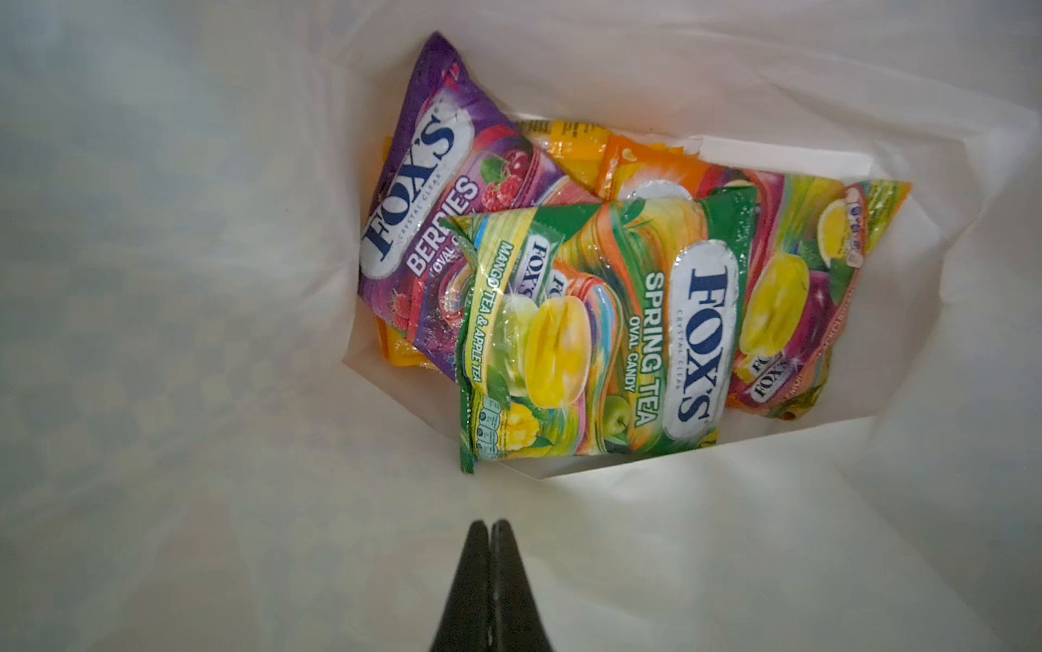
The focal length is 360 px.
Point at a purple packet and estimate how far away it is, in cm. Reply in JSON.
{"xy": [461, 166], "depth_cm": 17.7}
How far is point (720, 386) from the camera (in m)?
0.188
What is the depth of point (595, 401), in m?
0.184
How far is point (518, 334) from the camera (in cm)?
17.4
